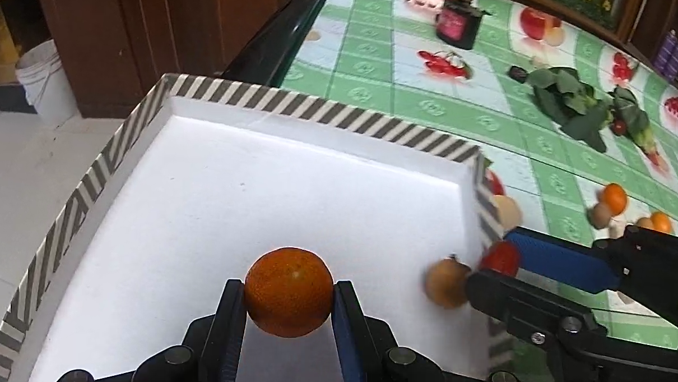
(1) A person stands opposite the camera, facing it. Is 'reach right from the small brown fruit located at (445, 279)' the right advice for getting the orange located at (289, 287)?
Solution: yes
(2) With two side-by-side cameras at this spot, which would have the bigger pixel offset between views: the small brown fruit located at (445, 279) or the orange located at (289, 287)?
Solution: the orange
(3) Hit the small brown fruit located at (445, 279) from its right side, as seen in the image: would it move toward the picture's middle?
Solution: yes
